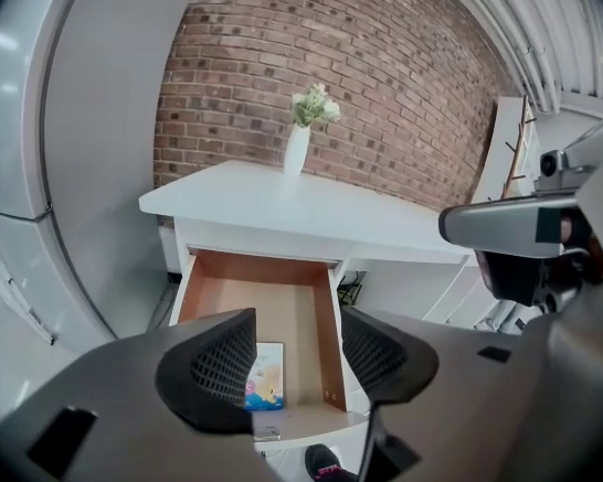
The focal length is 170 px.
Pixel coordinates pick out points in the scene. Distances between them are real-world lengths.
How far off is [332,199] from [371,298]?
2.520ft

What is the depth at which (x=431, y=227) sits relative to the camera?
465mm

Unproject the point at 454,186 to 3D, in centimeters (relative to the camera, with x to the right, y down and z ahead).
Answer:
(119.4, -40.0, 98.6)

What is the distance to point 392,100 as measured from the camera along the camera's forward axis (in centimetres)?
62.1

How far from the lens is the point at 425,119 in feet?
2.264

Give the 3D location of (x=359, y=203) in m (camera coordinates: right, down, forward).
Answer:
(0.165, -0.106, 0.453)

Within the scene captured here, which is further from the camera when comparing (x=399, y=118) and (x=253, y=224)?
(x=399, y=118)

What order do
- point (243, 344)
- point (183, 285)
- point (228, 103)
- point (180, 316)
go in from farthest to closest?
point (228, 103), point (183, 285), point (180, 316), point (243, 344)

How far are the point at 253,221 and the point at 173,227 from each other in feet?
2.760

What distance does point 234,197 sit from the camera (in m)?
0.254

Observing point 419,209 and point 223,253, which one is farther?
point 419,209

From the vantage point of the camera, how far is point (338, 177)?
0.799m

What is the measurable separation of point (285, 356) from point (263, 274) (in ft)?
0.586

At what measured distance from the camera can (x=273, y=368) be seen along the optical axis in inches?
11.10

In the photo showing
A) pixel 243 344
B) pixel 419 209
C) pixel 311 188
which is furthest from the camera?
pixel 419 209

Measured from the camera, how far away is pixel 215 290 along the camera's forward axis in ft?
1.153

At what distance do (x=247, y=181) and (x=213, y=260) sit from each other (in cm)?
19.8

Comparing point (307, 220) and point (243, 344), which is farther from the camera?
point (307, 220)

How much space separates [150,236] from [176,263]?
0.879ft

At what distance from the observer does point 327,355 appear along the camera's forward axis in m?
0.292

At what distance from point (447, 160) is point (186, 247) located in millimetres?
1470

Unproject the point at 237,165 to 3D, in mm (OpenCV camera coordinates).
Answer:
(-228, -266, 541)

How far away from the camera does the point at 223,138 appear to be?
23.84 inches
